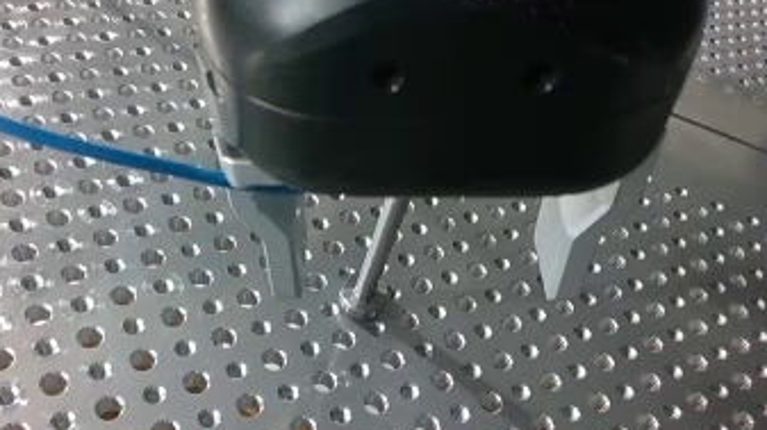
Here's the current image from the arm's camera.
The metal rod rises 2.3 inches from the table.
